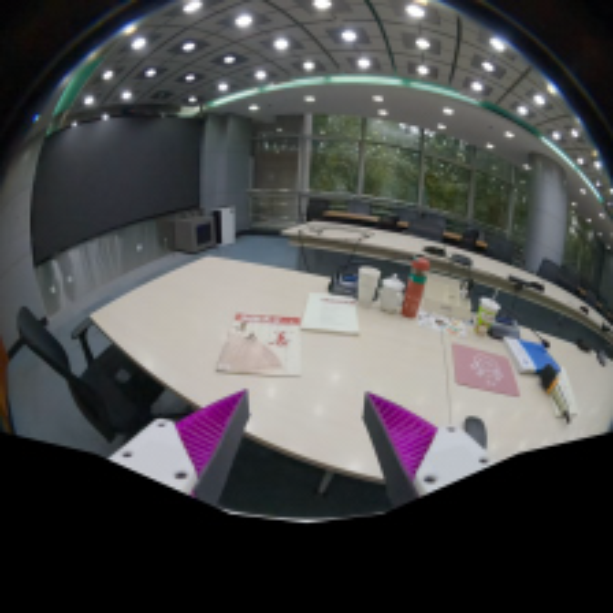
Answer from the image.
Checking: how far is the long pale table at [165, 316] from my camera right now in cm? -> about 77.1 centimeters
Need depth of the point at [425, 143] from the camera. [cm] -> about 383.9 centimeters
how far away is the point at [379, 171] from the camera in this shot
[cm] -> about 444.7 centimeters
